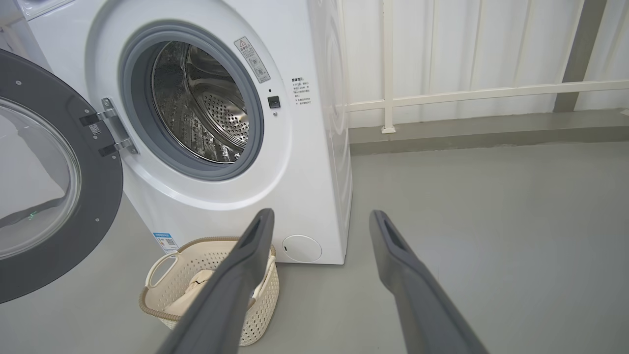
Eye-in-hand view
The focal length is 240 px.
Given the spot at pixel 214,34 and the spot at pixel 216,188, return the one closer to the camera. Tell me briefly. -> The spot at pixel 214,34 is closer to the camera.
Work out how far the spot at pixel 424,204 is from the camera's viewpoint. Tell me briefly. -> Its depth is about 83.9 cm.
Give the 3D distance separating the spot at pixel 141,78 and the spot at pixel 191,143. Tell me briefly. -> Close to 19.2 cm.
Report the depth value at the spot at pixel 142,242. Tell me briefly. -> The spot at pixel 142,242 sits about 92.4 cm away.
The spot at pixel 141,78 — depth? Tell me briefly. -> 52.1 cm from the camera.
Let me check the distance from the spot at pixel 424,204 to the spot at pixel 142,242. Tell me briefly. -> About 105.0 cm apart.
